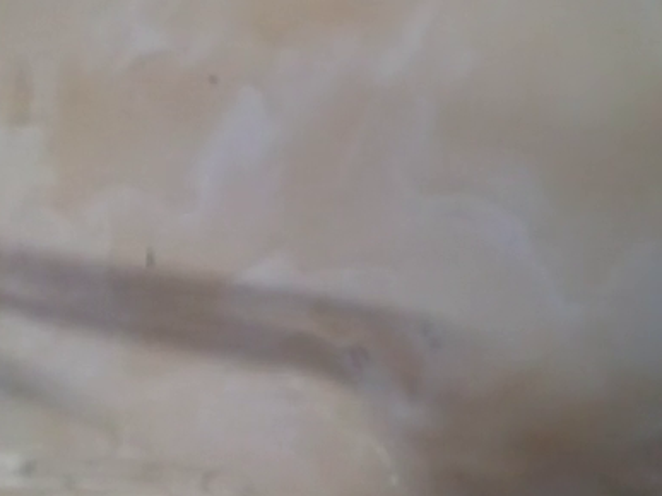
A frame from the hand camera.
Operator: Is the spot at (x=325, y=356) less than 23 cm from the camera?
Robot: Yes
Operator: How far away does the spot at (x=175, y=455) sit from the point where this was shot?
Robot: 12.8 cm
Operator: What's the camera's distance to the spot at (x=505, y=76)?
Robot: 11.4 cm
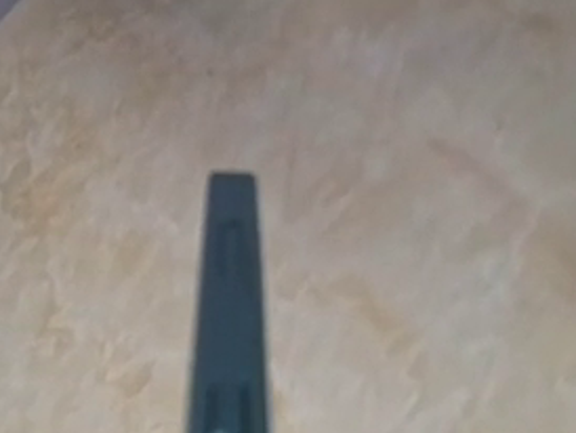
Operator: Is the spot at (x=207, y=76) less than 28 cm from the camera?
Robot: No
Operator: How far away does the spot at (x=36, y=95) sit from the point where this was shot?
Robot: 64.0 cm
Operator: What's the camera's distance to the spot at (x=85, y=62)?
Robot: 62.4 cm
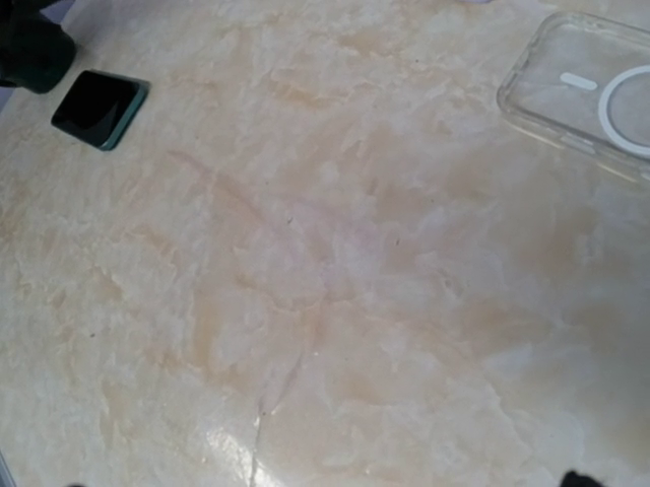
Operator: Is the spot at (x=358, y=183) less than 73 cm from the camera?
Robot: Yes
Operator: How far away does the spot at (x=197, y=129) sit from the point where this was shot?
Robot: 39.1 cm
Operator: What's the camera's distance to the spot at (x=320, y=445)?
Robot: 25.3 cm
